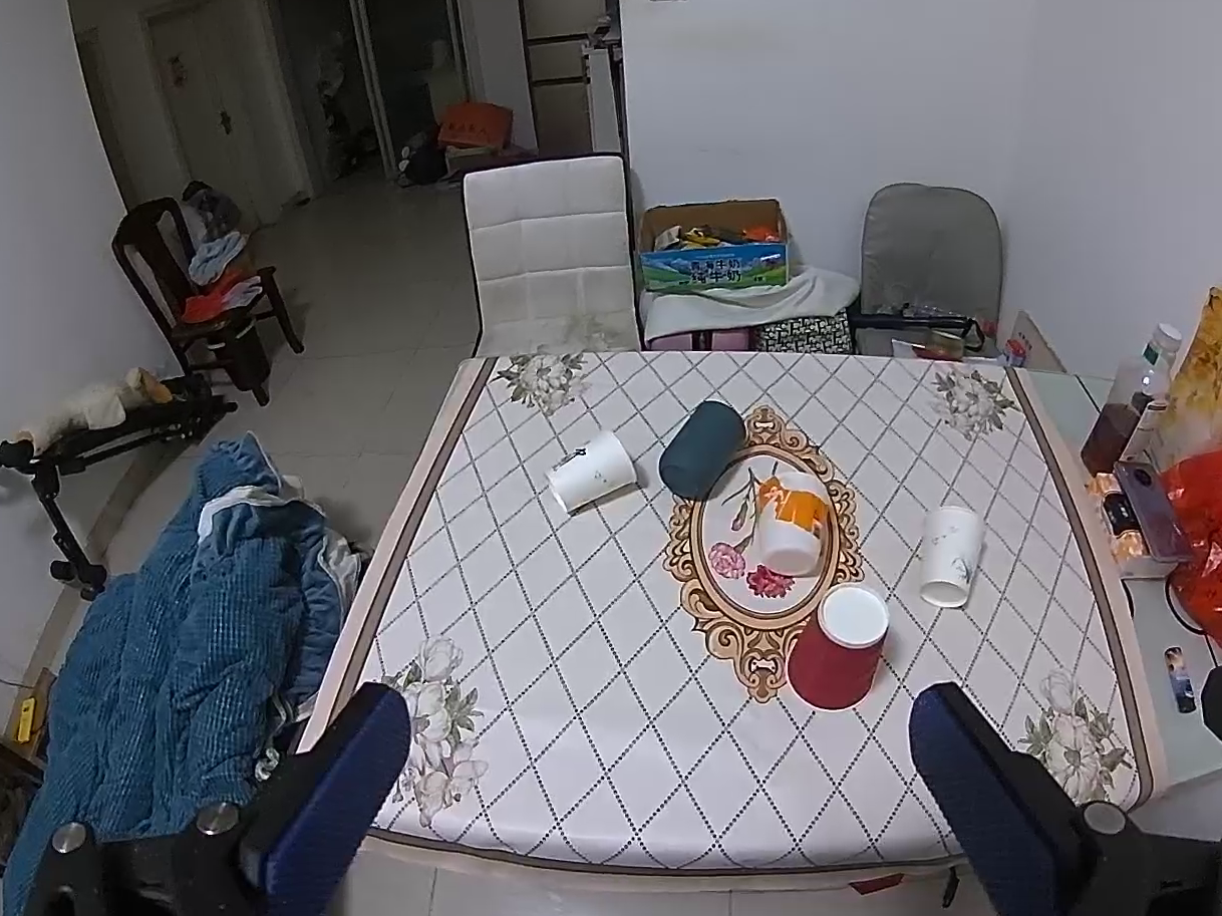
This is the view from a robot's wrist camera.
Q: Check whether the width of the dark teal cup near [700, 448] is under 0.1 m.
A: yes
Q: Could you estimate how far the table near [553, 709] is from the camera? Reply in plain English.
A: Looks like 0.556 m.
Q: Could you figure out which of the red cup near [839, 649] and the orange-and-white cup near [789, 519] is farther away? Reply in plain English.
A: The orange-and-white cup sits farther back.
